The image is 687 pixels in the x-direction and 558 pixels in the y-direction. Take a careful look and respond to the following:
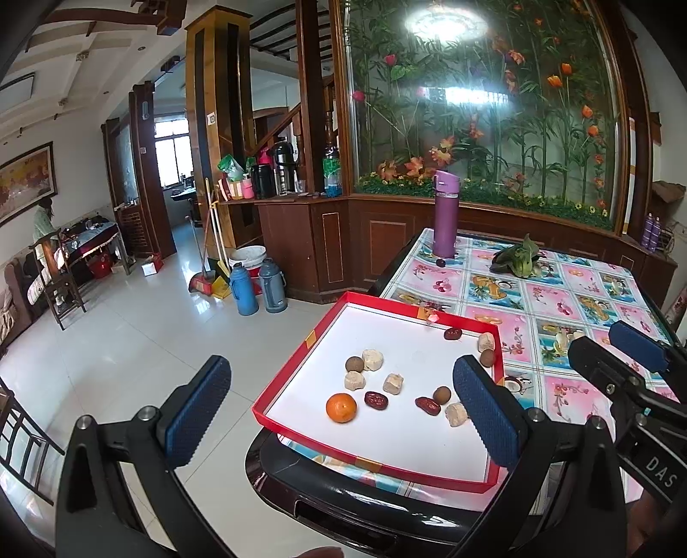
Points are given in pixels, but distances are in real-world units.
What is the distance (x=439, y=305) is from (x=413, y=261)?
0.579 ft

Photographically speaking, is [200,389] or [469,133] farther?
[469,133]

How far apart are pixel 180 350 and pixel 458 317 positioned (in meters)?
1.642

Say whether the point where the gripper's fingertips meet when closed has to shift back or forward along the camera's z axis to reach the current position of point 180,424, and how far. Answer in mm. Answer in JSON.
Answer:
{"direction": "back", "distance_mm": 69}

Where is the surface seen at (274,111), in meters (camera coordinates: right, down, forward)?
(-1.362, -3.539, 4.495)

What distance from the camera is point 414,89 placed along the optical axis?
114.4 cm

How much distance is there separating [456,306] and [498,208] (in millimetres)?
1090

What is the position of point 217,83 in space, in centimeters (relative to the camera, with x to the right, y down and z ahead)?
(-93.9, -152.6, 141.8)

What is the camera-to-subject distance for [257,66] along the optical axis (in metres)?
2.993

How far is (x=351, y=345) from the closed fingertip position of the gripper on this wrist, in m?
0.246

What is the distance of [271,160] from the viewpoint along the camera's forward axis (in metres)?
1.730

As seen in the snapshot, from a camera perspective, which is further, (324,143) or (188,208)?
(188,208)

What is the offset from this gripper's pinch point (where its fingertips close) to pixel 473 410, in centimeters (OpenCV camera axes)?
(5.2, 1.5, -4.7)

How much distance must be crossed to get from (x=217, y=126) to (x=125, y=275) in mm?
2373

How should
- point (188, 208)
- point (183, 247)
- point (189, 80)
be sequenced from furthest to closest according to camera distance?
1. point (188, 208)
2. point (183, 247)
3. point (189, 80)

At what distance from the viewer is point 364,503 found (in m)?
0.182

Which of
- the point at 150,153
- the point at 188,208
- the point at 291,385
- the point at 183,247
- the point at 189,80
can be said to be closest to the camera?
the point at 291,385

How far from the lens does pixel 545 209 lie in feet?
3.675

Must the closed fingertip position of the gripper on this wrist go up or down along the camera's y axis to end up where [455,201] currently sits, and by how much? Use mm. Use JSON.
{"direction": "up", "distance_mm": 234}

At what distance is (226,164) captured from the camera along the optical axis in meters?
1.642

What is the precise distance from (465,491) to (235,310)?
6.159ft

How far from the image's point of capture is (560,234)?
3.505ft

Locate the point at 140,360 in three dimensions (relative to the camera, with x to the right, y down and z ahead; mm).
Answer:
(-1318, 511, 1313)

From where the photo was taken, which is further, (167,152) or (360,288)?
(167,152)

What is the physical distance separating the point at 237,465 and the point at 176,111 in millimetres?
5691

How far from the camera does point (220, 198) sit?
1.821m

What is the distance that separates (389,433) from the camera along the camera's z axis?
245mm
